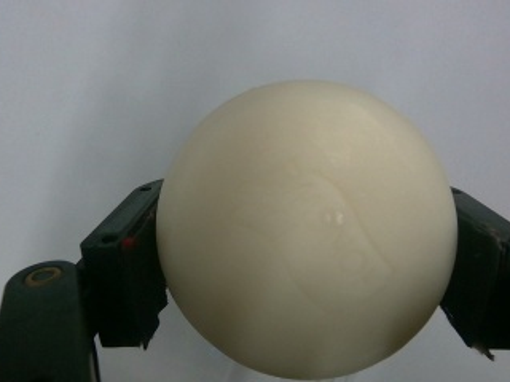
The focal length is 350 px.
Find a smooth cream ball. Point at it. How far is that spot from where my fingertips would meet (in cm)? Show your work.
Where the fingertips would meet: at (294, 210), depth ≈ 11.2 cm
Smooth cream ball: at (308, 228), depth ≈ 6.6 cm
Ahead = object depth - fingertip depth = 6.6 - 11.2 = -4.6 cm
Right of the fingertips ≈ -0.2 cm
Down from the fingertips ≈ 0.1 cm
Straight-line distance = √(ahead² + right² + down²) = √((-4.6)² + (-0.2)² + 0.1²) = 4.6 cm
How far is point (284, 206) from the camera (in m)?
0.07
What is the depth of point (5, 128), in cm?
17.6
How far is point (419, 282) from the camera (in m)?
0.07
